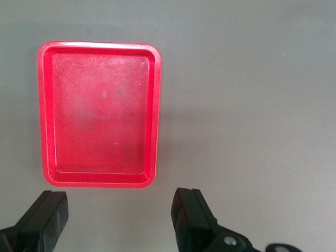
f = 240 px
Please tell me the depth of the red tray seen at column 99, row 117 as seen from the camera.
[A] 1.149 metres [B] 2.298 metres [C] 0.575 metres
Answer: C
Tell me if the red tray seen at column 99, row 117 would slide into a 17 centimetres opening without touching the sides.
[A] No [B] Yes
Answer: A
